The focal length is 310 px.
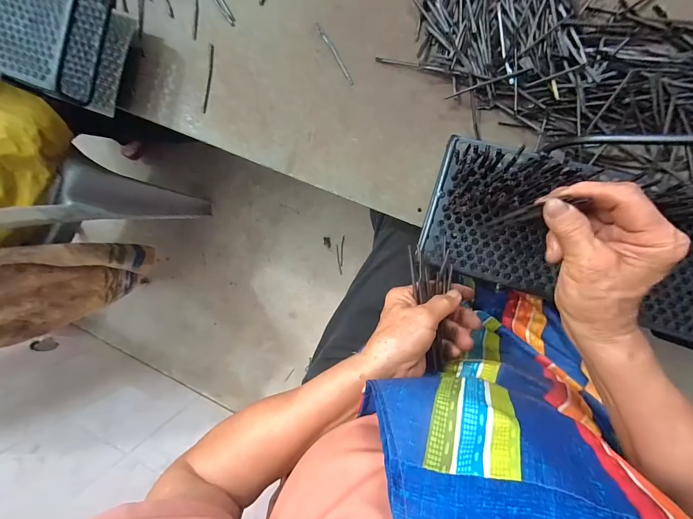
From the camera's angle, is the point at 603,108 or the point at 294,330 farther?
the point at 294,330

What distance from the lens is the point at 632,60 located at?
35.5 cm

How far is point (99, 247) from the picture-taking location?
684 millimetres

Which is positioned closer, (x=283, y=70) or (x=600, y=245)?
(x=600, y=245)

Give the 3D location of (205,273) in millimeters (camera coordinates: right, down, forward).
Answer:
(-495, 48, 1079)

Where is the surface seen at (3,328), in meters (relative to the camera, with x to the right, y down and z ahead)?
(-0.653, 0.132, 0.586)

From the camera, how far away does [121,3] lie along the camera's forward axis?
18.02 inches

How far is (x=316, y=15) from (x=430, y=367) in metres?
0.477

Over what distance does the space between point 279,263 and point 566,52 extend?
0.904 metres

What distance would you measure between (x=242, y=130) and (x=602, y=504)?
0.512m

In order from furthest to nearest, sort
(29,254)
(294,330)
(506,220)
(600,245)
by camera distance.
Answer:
1. (294,330)
2. (29,254)
3. (506,220)
4. (600,245)

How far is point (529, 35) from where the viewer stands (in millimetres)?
368

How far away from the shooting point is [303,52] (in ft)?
1.421

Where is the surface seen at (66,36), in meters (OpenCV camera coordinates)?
(-0.349, -0.278, 0.383)

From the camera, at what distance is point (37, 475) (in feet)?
2.367

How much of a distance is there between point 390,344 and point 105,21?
0.555 m

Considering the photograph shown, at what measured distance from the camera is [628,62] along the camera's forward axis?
14.01 inches

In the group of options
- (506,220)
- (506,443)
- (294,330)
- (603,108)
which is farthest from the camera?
(294,330)

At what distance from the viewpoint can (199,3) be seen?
448 millimetres

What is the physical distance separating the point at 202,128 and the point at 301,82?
6.38 inches

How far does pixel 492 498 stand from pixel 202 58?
1.932 feet

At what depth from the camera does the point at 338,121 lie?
1.423 feet
